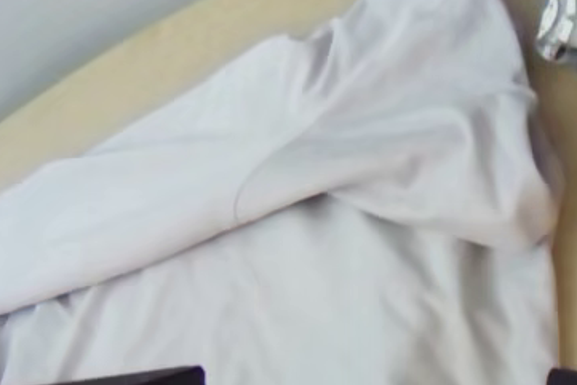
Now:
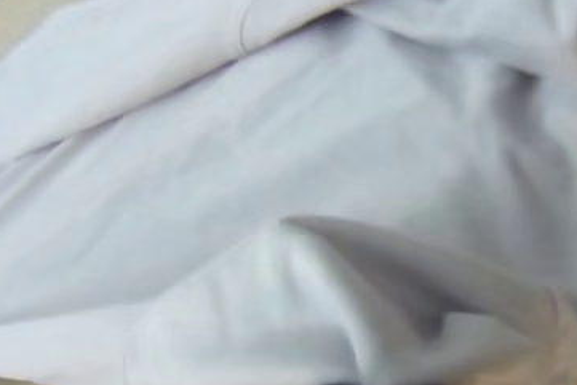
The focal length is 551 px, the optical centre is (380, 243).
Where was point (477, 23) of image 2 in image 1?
[436, 206]
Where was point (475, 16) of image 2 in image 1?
[435, 200]
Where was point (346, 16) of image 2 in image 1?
[327, 198]
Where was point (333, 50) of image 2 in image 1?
[317, 226]
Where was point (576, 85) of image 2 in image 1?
[515, 252]
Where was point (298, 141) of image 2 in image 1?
[281, 306]
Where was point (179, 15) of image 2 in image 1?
[172, 187]
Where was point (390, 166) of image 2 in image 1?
[360, 329]
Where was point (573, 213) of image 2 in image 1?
[507, 359]
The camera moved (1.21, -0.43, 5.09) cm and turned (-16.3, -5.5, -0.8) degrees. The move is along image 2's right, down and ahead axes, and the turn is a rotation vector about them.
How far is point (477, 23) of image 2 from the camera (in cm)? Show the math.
Same point in image 1: (436, 206)
Lens distortion: too large to triangulate
Depth ≈ 19.0 cm
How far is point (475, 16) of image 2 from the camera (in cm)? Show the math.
Same point in image 1: (435, 200)
Lens distortion: too large to triangulate
Depth ≈ 19.1 cm
